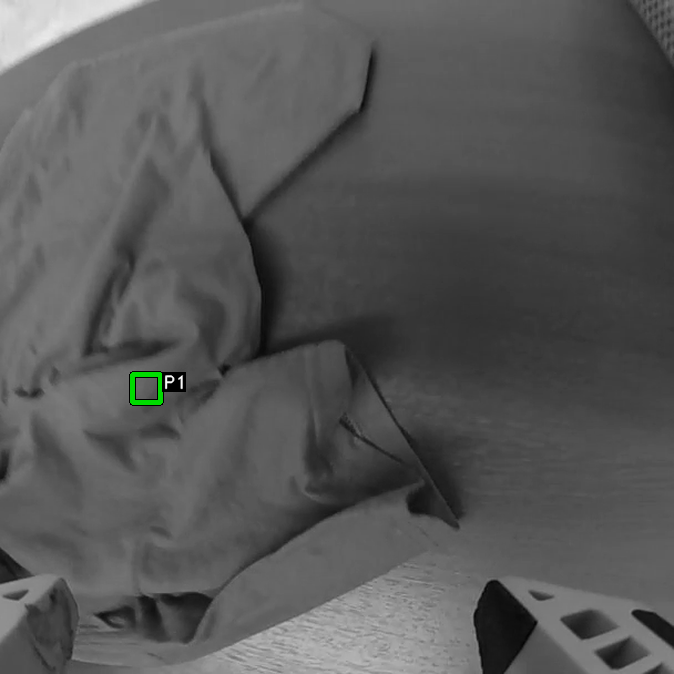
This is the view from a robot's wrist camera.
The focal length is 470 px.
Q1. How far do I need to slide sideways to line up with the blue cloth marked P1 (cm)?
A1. For the blue cloth marked P1: 7.9 centimeters to the left.

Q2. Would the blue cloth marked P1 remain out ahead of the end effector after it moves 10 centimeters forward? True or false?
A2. True

